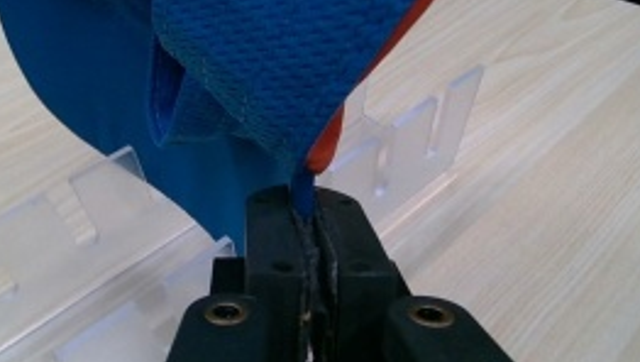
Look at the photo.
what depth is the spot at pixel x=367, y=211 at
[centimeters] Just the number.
25.4
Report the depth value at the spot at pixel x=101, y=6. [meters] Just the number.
0.148
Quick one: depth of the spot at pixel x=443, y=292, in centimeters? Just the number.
24.9
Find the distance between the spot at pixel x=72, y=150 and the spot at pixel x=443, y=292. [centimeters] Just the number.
22.3
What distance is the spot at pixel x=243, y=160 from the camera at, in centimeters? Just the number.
15.2
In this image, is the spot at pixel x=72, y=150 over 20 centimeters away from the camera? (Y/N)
Y
